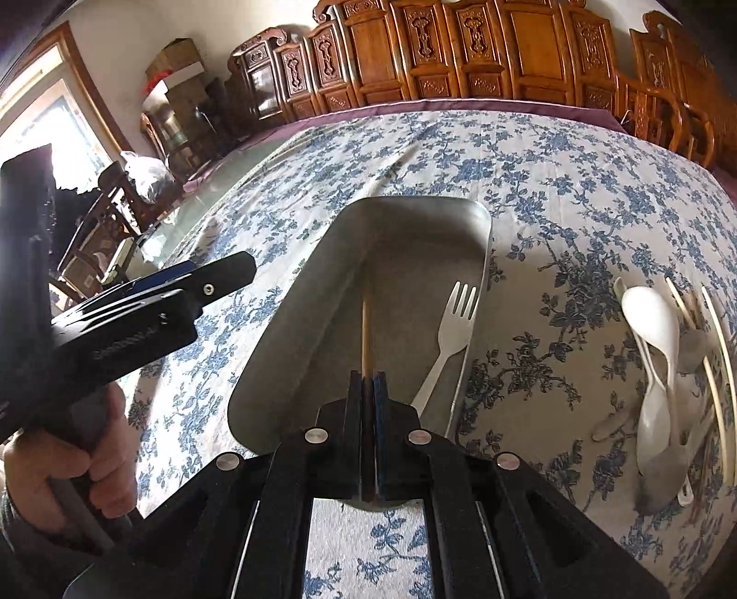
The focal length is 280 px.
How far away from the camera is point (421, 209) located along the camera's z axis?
21.5 cm

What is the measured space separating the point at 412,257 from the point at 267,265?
16.5cm

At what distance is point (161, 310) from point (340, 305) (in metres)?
0.162

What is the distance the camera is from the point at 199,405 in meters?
0.221

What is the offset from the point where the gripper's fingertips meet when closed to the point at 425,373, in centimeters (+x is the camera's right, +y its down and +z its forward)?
(3.8, 0.5, 5.3)

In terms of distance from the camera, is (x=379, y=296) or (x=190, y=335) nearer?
(x=190, y=335)

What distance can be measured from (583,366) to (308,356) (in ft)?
0.658

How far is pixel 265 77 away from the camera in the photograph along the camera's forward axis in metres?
1.139

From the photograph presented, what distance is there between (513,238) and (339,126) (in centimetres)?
54.1

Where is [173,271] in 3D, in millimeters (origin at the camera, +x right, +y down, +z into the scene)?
(-141, -29, 172)

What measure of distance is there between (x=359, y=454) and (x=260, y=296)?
9.37 inches

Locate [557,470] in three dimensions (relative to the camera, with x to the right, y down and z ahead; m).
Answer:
(0.112, 0.094, 0.120)

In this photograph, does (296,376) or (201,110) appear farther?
(201,110)

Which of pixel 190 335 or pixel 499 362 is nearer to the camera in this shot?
pixel 190 335

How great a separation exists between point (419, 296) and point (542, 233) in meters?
0.136

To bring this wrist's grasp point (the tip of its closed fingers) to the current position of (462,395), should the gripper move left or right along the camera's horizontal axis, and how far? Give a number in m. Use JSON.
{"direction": "right", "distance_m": 0.058}

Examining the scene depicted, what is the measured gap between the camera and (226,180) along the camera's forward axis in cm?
59.3

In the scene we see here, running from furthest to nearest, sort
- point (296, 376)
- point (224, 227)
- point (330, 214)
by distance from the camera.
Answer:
point (224, 227)
point (330, 214)
point (296, 376)

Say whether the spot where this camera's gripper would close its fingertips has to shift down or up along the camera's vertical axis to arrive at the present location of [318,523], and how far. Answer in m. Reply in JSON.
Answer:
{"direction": "down", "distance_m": 0.098}

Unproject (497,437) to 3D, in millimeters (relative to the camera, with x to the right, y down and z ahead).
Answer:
(78, 76, 145)

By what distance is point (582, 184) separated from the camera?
0.245 meters

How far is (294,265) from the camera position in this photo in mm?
292

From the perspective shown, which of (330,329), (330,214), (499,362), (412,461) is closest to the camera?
(412,461)

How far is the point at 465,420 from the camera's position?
0.517 ft

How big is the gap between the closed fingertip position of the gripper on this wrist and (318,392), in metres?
0.080

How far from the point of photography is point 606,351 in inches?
5.77

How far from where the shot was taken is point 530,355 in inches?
6.57
